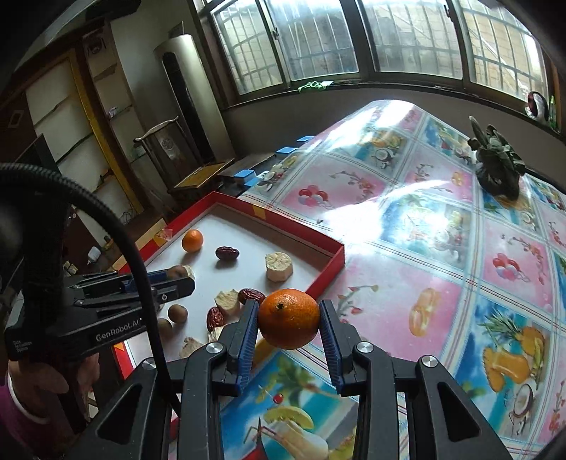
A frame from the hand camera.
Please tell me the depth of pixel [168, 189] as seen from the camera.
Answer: 149.6 cm
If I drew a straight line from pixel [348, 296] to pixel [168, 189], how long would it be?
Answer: 170.7 cm
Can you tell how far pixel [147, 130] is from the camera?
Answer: 137.0 cm
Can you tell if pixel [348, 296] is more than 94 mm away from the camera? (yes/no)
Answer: yes
